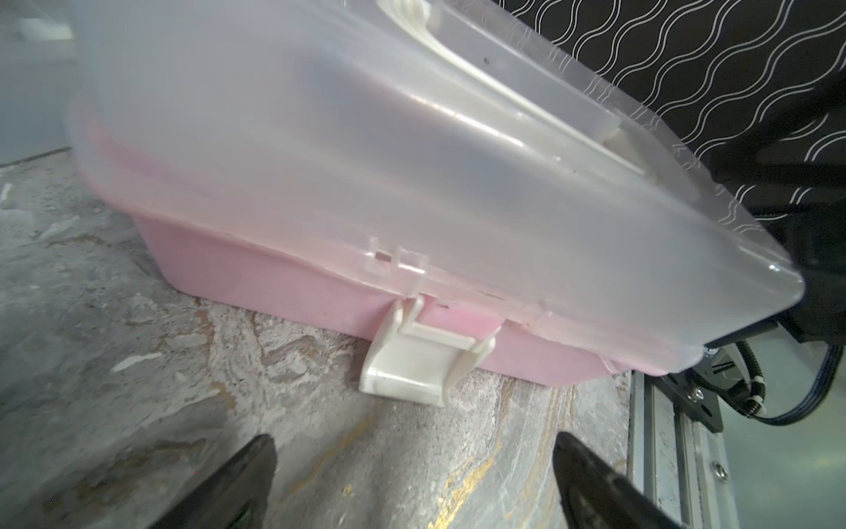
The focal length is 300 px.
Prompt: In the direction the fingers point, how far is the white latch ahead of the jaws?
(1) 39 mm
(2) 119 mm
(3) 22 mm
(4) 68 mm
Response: 1

